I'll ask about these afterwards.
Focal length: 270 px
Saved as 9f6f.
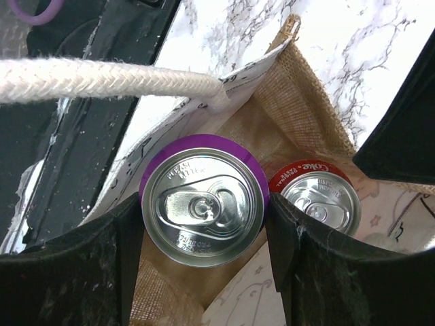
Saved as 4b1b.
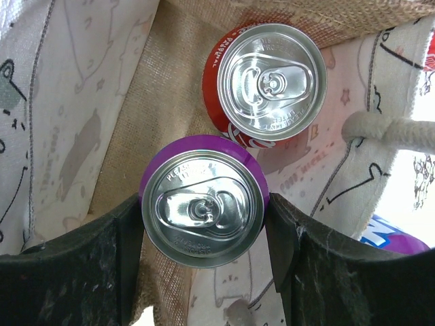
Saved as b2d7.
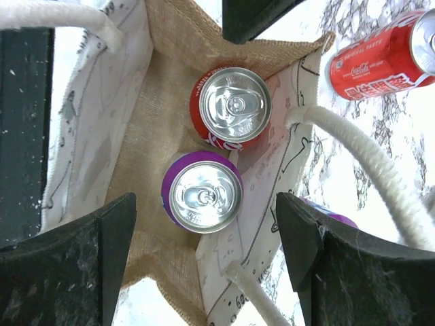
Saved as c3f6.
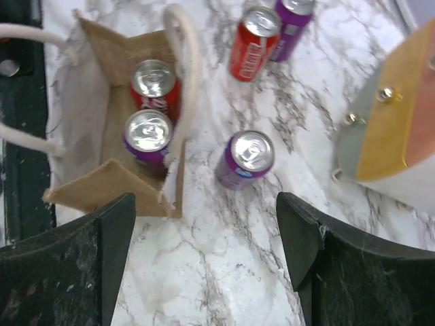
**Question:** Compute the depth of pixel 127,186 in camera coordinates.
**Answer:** 11.7 inches

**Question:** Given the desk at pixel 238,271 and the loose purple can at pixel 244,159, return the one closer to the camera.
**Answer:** the loose purple can

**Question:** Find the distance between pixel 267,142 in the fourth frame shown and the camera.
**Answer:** 13.1 inches

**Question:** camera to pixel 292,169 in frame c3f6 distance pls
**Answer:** 17.7 inches

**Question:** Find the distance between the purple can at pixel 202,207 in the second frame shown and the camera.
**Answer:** 4.5 inches

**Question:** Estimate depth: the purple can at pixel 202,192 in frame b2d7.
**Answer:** 7.7 inches

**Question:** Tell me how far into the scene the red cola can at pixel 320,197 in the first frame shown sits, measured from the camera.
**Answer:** 6.4 inches

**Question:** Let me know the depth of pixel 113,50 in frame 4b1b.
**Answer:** 6.5 inches

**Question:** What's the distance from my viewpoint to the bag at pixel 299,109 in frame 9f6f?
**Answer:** 6.2 inches

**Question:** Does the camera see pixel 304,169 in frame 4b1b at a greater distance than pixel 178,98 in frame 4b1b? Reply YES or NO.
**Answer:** NO

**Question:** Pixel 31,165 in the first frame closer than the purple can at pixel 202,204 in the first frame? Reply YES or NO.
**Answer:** NO

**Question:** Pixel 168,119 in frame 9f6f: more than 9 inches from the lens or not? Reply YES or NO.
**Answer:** NO

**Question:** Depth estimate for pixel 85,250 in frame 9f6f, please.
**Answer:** 3.0 inches

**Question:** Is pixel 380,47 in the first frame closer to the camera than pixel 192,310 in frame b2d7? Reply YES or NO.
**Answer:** NO

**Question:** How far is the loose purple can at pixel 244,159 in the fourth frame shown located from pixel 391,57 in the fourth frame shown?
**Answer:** 11.2 inches

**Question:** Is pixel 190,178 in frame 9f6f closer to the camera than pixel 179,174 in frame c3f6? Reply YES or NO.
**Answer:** YES

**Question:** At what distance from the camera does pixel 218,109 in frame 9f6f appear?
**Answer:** 5.3 inches

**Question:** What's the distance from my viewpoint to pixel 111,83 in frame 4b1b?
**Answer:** 7.2 inches

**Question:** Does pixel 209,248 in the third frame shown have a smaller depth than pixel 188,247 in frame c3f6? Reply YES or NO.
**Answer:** YES

